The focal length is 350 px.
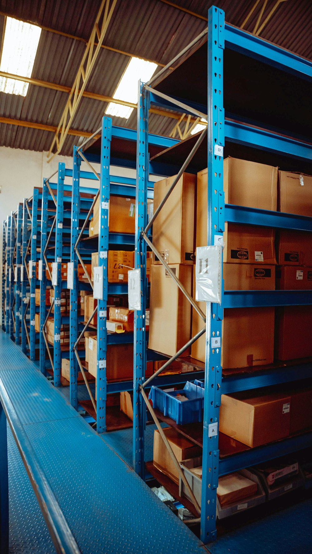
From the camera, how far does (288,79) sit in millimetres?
2732

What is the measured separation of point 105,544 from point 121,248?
363 centimetres

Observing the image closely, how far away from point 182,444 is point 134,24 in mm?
8689

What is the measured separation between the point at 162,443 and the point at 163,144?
127 inches

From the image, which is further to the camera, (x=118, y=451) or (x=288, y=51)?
(x=118, y=451)

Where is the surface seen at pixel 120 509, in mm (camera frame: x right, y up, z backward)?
(-265, -1758, -2664)

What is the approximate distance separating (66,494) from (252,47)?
11.9 ft

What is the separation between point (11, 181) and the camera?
11.5 meters

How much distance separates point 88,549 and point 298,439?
1.76 meters

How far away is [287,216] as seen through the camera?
9.07ft

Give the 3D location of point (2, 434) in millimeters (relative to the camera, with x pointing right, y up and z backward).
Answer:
(-790, -812, -1820)

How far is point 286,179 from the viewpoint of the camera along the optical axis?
9.53 ft

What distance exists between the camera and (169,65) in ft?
9.08

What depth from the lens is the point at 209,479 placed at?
7.60ft

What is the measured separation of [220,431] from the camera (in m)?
2.91

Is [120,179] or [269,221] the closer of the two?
[269,221]

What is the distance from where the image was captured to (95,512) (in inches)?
104

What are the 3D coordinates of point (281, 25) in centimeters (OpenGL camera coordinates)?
(284, 571, -800)

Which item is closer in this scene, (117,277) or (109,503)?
(109,503)

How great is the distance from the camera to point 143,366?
322cm

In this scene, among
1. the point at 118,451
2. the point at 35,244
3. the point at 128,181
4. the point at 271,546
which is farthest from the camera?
the point at 35,244

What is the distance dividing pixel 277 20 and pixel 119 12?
352 cm

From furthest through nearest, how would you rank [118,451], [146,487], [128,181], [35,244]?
[35,244] → [128,181] → [118,451] → [146,487]
